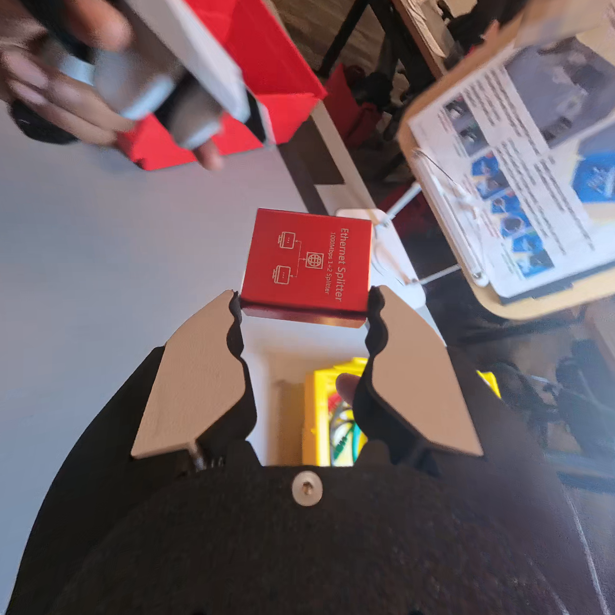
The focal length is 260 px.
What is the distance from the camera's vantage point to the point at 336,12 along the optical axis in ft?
9.10

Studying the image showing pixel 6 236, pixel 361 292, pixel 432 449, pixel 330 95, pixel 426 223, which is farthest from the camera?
pixel 330 95

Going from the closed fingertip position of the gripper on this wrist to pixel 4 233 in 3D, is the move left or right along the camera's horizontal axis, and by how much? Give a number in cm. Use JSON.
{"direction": "left", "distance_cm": 26.7}

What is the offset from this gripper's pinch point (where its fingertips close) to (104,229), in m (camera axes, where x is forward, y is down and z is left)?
(0.126, -0.073, 0.212)

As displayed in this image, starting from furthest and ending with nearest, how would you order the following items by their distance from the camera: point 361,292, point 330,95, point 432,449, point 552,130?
1. point 330,95
2. point 552,130
3. point 361,292
4. point 432,449

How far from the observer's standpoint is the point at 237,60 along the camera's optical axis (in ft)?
1.46

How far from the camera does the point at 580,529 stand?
1.97 meters

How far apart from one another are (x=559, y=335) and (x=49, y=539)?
391.0 centimetres

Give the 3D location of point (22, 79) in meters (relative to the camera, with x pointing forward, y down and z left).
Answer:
(0.132, -0.116, 0.145)

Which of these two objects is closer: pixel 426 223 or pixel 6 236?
pixel 6 236

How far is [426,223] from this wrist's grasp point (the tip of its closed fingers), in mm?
1873

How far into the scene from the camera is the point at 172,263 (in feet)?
0.97

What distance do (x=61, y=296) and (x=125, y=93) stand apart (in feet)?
0.65

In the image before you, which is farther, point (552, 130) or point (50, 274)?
point (552, 130)

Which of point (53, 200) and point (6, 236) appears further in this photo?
point (53, 200)

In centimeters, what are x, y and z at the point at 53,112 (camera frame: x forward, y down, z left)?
(14.6, -11.1, 14.4)

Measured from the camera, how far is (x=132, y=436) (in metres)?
0.06

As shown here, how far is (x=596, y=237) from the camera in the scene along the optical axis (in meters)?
0.29

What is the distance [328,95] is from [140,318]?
2.26 metres

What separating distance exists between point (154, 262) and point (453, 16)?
2801mm

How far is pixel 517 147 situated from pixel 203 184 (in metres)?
0.40

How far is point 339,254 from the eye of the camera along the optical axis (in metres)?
0.13

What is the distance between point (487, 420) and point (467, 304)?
7.474 ft

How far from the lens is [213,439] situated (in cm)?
6.5

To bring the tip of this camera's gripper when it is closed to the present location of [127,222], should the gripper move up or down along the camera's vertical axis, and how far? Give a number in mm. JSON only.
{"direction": "up", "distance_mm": 85}

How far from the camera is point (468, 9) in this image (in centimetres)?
190.2

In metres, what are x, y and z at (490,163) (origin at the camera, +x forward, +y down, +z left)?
(0.333, -0.186, -0.236)
